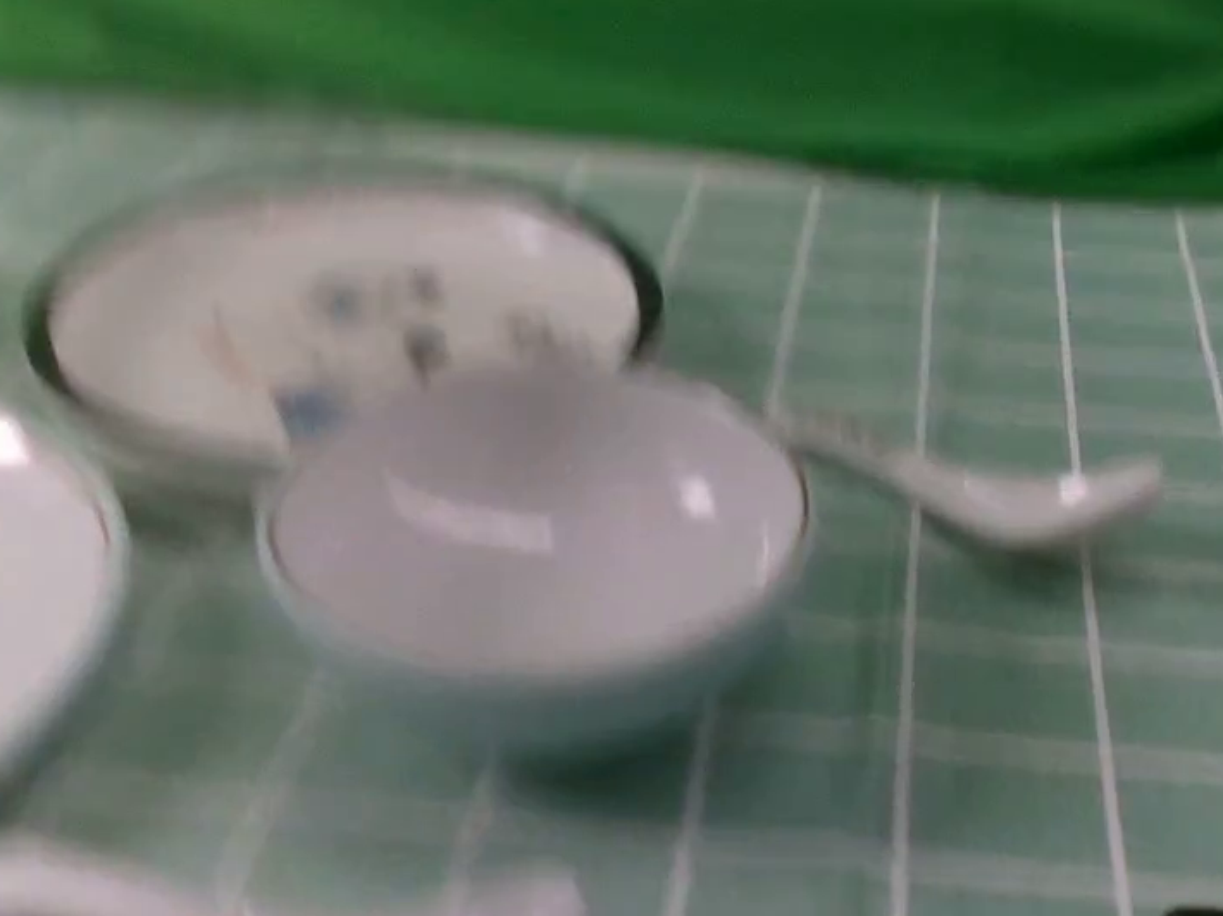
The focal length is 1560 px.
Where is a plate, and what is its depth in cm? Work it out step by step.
Position in the image: (243, 307)
Edges: (53, 389), (593, 217)
Span in pixels = √((593 − 53)² + (389 − 217)²) = 567 px
Real span ≈ 18.5 cm
Distance = focal length × real span ÷ span in pixels = 1560 × 18.5 ÷ 567 = 50.9 cm
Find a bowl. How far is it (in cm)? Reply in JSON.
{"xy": [534, 536], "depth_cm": 42.3}
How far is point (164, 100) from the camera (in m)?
0.66
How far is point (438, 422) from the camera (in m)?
0.41
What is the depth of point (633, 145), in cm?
65.5
